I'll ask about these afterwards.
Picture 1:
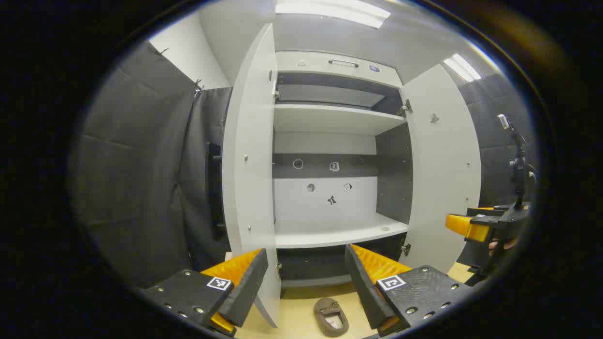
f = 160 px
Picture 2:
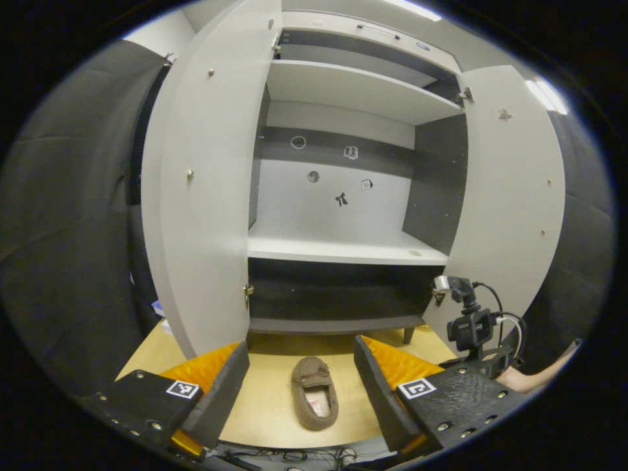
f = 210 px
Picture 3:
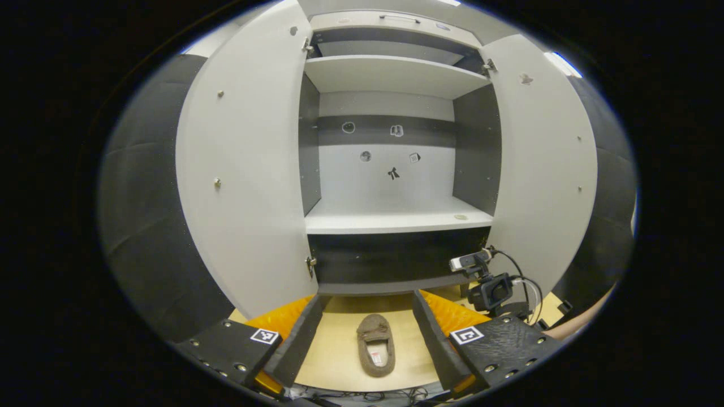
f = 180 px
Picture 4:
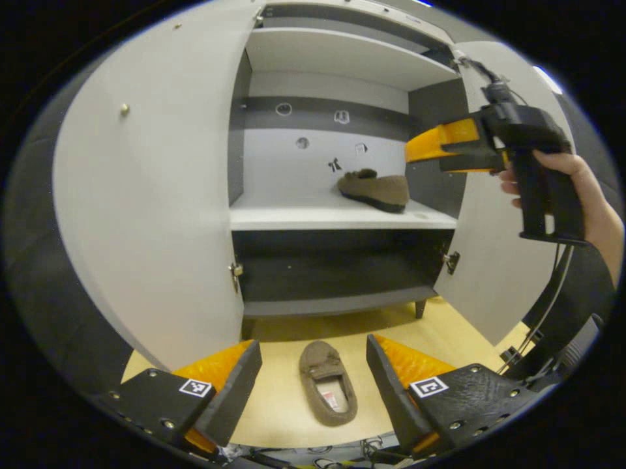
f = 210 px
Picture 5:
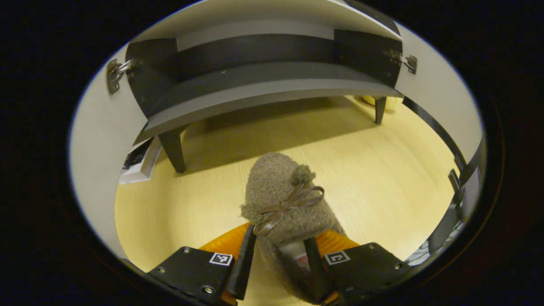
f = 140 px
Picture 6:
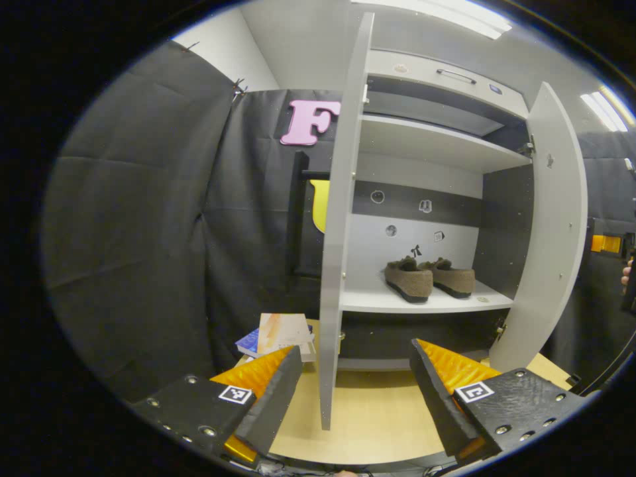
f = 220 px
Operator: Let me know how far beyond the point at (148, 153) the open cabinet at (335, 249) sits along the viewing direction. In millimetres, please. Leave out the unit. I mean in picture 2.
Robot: 357
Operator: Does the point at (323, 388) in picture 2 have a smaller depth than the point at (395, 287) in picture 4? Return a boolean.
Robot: true
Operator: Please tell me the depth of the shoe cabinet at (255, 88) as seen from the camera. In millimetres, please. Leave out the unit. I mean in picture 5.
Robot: 153
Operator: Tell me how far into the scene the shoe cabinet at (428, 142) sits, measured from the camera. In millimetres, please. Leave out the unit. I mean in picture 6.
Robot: 433
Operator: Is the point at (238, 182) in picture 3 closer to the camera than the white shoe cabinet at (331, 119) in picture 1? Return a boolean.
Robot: true
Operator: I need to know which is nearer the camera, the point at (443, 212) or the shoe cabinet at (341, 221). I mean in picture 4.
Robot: shoe cabinet at (341, 221)
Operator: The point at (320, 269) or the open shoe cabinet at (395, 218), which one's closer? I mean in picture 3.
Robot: open shoe cabinet at (395, 218)
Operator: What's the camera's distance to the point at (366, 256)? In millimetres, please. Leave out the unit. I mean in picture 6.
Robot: 704
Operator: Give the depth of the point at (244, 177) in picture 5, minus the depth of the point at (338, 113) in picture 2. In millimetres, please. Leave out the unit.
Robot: -346
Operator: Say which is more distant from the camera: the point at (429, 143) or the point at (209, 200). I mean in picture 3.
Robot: point at (429, 143)
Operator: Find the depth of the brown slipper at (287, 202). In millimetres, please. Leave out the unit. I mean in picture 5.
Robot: 106
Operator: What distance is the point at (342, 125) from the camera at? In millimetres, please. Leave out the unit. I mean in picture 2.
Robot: 571
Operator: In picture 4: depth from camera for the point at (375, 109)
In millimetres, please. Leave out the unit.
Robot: 506
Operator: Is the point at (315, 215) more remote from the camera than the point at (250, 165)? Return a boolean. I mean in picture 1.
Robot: true
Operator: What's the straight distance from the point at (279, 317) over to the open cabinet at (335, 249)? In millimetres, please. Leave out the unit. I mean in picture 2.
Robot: 225
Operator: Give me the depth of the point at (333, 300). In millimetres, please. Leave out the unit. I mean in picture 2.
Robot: 552
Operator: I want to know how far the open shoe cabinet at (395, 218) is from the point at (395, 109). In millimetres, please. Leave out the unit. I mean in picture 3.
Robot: 437
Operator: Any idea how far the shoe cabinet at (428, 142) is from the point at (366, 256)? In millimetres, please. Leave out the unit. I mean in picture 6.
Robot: 457
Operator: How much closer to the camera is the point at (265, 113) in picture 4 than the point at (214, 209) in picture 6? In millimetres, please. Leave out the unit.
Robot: 540
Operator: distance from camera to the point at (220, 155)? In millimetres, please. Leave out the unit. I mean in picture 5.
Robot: 245
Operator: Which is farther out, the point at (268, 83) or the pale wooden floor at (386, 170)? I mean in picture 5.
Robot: pale wooden floor at (386, 170)
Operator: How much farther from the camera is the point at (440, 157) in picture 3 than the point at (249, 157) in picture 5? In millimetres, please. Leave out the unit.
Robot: 364
